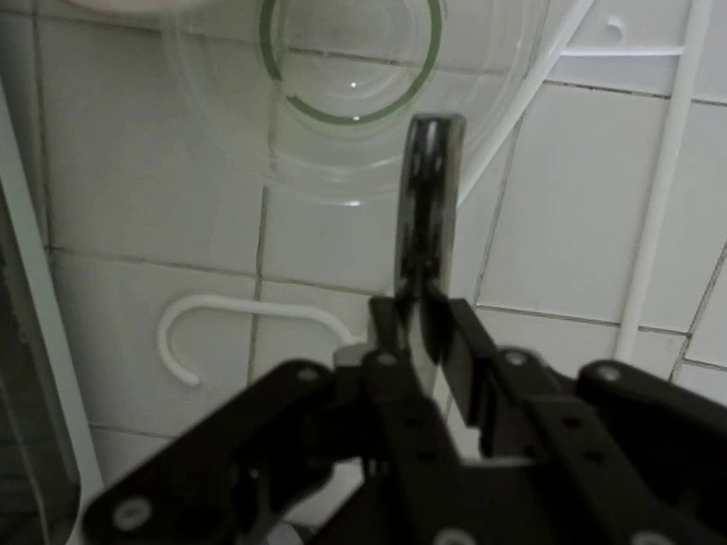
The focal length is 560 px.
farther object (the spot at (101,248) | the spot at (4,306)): spot at (101,248)
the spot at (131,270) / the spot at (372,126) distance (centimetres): 15.0
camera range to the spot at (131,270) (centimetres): 29.3
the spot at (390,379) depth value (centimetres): 12.0
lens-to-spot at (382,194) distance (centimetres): 27.7
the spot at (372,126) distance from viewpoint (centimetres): 26.4
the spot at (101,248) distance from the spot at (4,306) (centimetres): 6.3
